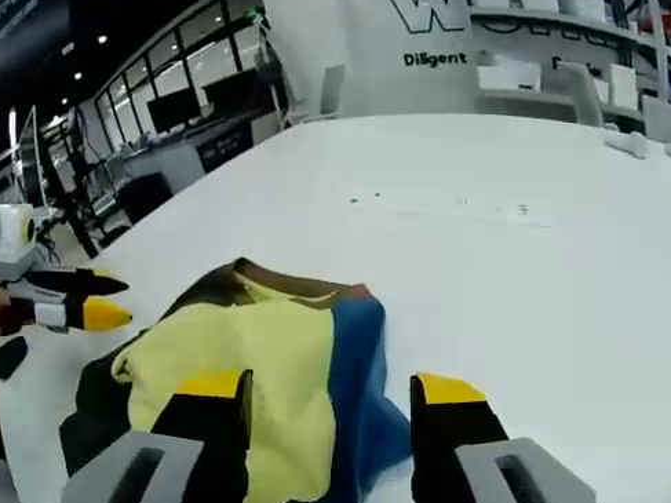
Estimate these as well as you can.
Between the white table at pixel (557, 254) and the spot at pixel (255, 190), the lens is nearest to the white table at pixel (557, 254).
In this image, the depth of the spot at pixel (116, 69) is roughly 336.9 cm.
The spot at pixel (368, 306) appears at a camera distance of 22.3 cm.
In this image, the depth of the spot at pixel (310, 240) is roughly 34.2 cm.
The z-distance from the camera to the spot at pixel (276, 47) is 196.9 cm.
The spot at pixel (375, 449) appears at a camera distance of 12.2 cm.
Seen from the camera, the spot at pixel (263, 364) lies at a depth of 15.9 cm.
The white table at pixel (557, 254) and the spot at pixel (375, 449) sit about 25.2 cm from each other.
